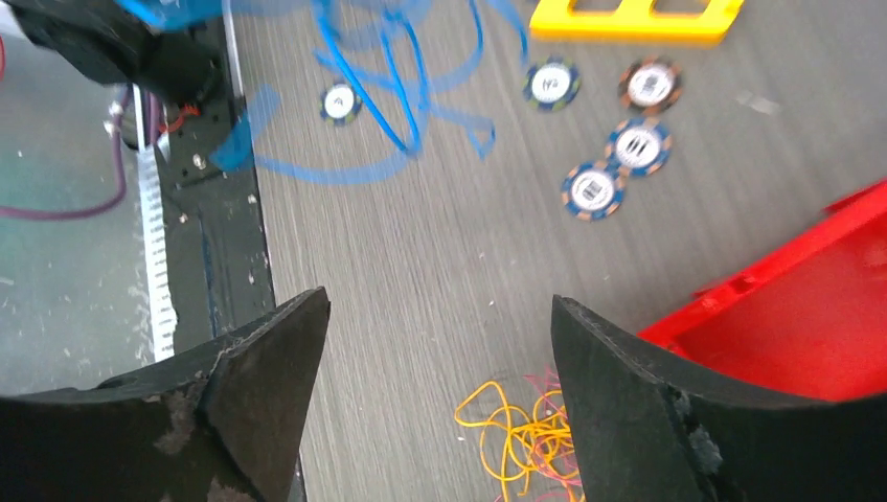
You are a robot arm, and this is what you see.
Please tell me the depth of the red plastic bin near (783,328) as seen from the camera. No need to be exact.
The range from the camera to the red plastic bin is 10in.
Do I correct left or right to get aligned with the red plastic bin?
To line up with the red plastic bin, the gripper must shift right.
